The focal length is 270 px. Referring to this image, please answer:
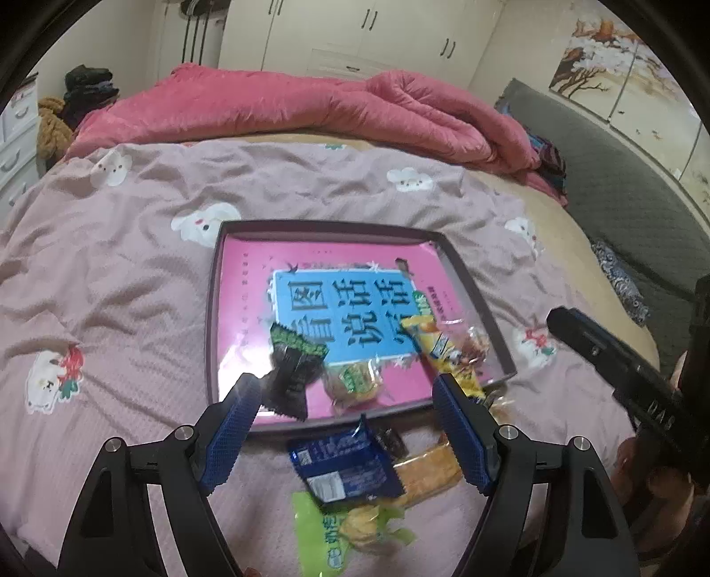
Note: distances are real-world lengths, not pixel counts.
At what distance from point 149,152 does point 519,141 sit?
1202 millimetres

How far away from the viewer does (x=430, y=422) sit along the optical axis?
0.776 ft

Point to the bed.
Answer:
[111, 266]

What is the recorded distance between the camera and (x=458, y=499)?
18.8 cm

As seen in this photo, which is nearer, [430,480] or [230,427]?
[230,427]

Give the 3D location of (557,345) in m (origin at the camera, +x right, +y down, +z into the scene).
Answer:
(0.337, 0.067, 0.347)

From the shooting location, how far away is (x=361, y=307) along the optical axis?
293mm

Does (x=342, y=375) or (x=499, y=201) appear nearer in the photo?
(x=342, y=375)

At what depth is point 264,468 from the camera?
0.575ft

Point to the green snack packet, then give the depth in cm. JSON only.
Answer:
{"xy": [337, 528], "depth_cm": 16.1}

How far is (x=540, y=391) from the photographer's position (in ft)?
0.909

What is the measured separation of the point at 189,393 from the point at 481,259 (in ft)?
1.328

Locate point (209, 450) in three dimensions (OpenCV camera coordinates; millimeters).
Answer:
(-42, 44, 67)

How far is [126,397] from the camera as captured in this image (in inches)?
6.24

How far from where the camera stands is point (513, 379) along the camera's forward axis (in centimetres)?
27.7

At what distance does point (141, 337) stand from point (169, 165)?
11.19 inches

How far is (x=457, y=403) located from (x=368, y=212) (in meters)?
0.342

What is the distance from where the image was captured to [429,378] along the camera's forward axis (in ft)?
0.856

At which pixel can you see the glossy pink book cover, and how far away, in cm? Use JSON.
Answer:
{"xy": [249, 310], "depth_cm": 25.4}
